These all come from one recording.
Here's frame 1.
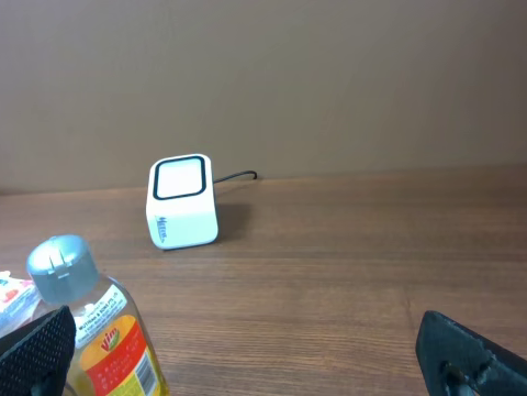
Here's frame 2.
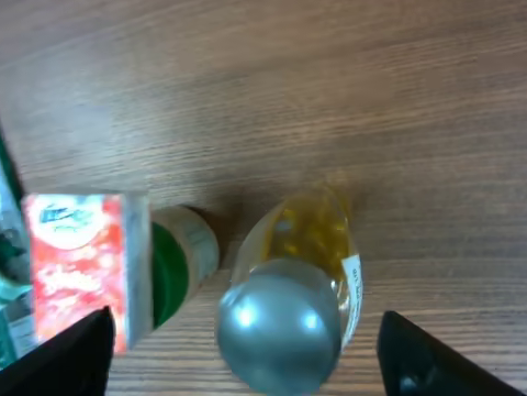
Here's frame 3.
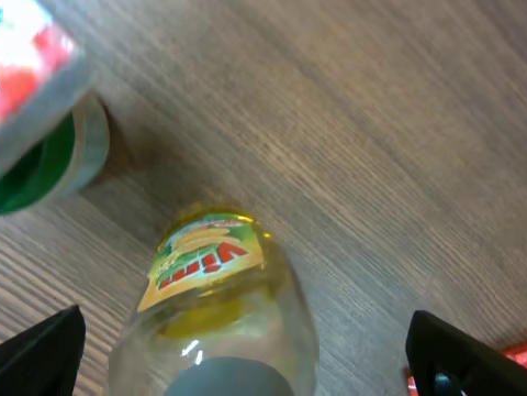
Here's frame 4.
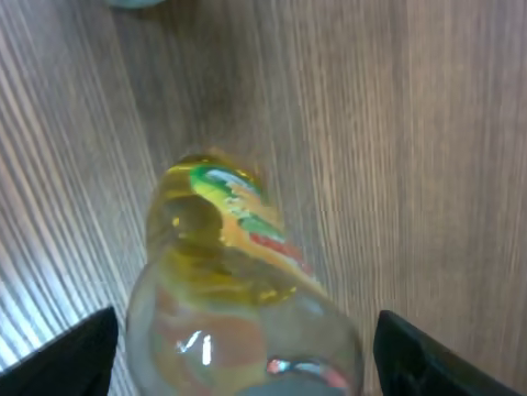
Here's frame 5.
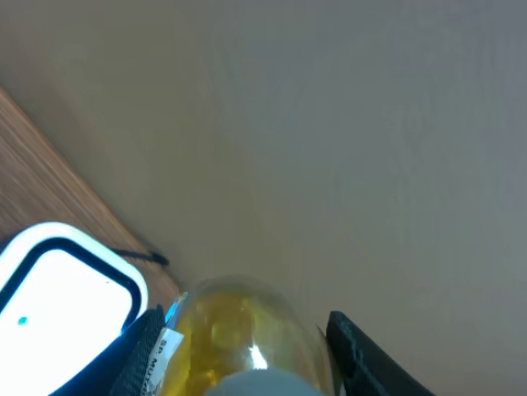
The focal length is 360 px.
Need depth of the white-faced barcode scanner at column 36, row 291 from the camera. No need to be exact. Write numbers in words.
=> One hundred sixty-three millimetres.
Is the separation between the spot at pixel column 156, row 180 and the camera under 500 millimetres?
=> Yes.
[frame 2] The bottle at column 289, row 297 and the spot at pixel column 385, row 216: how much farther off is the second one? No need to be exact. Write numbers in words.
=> One hundred fifty-one millimetres.
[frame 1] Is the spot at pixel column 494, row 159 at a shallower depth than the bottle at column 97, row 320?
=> No.
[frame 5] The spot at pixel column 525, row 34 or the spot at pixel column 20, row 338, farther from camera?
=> The spot at pixel column 525, row 34.
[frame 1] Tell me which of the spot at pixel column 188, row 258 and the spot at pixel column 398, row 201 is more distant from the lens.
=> The spot at pixel column 398, row 201.
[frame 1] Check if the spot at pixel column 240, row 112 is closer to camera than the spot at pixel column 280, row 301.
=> No.
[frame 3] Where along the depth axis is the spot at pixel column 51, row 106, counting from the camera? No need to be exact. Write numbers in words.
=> Ninety-seven millimetres.
